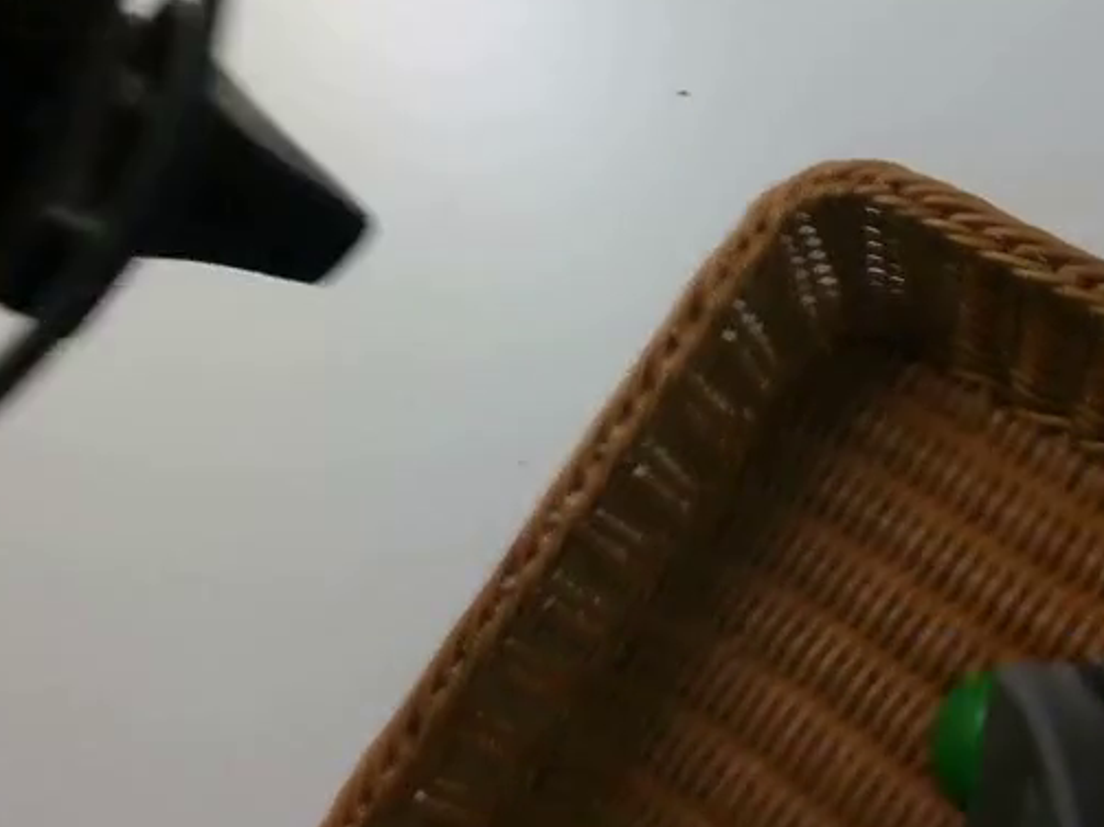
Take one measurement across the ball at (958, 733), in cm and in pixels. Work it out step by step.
True size ≈ 3.7 cm
Edge pixels: (950, 800), (966, 673)
Size in the image = √((966 − 950)² + (800 − 673)²) = 128 px
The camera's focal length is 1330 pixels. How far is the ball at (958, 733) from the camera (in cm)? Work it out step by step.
Distance = focal length × true size / size in the image = 1330 × 3.7 / 128 = 38.4 cm
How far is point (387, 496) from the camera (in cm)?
49.0
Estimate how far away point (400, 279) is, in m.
0.52
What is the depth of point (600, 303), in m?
0.49
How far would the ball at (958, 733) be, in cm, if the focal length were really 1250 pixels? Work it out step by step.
Distance = focal length × true size / size in the image = 1250 × 3.7 / 128 = 36.1 cm
